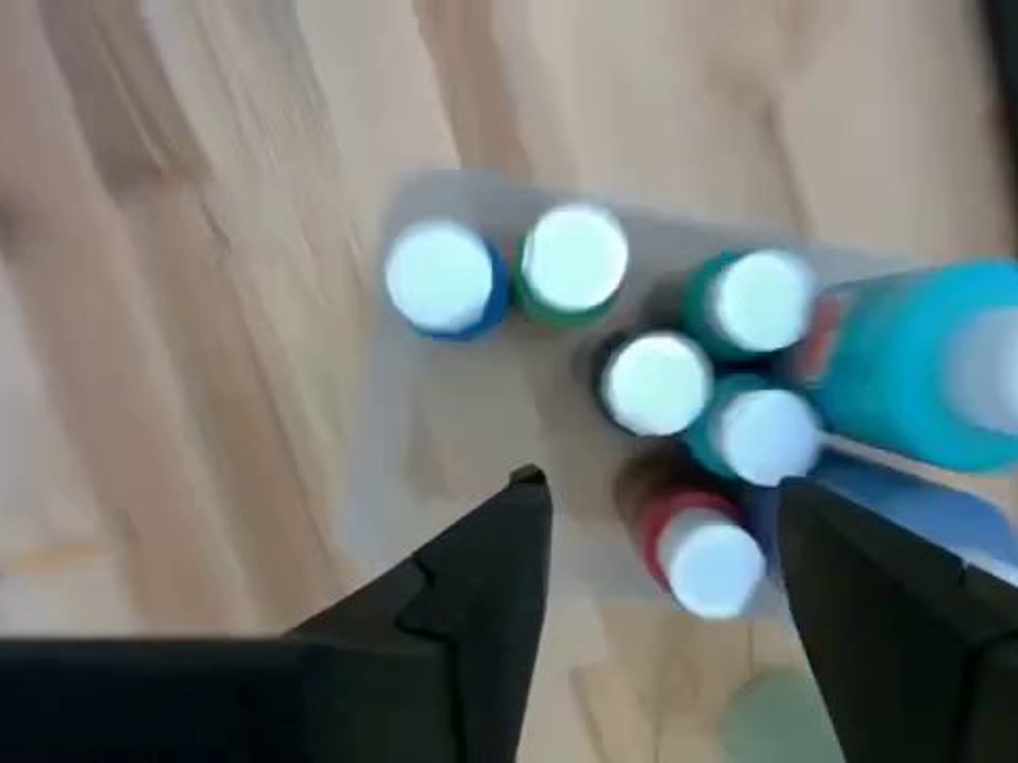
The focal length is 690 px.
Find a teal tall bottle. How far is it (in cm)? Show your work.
Pixel: (957, 369)
Opposite edges: (951, 267), (984, 470)
Span in pixels = √((984 - 951)² + (470 - 267)²) = 206 px
True span ≈ 4.5 cm
Distance = focal length · true span / span in pixels = 690 · 4.5 / 206 = 15.1 cm
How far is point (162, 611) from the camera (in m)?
0.270
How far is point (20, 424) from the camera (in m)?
0.259
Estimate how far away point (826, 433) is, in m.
0.190
